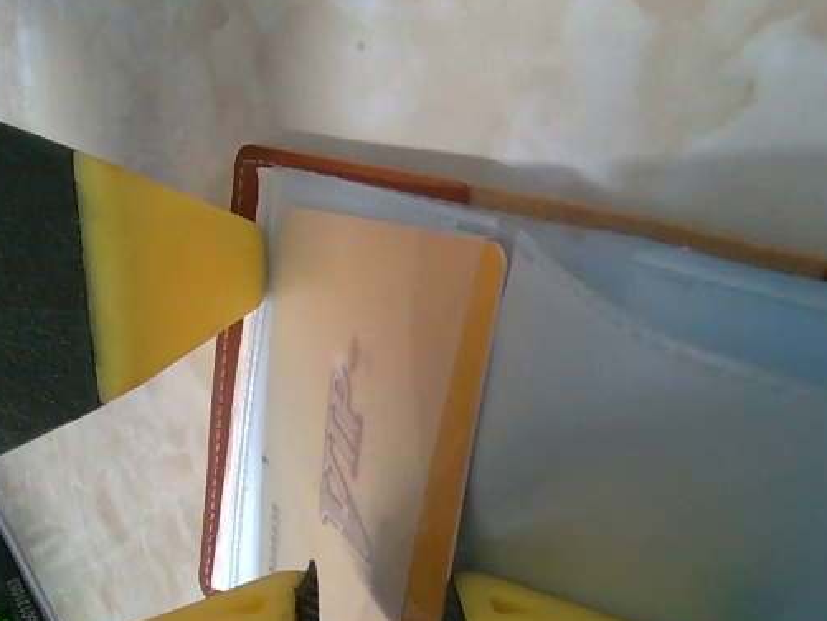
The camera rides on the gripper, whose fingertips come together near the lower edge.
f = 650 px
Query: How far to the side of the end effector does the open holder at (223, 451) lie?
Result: Left: 36 millimeters.
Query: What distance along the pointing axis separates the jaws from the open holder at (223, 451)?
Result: Roughly 58 millimeters.
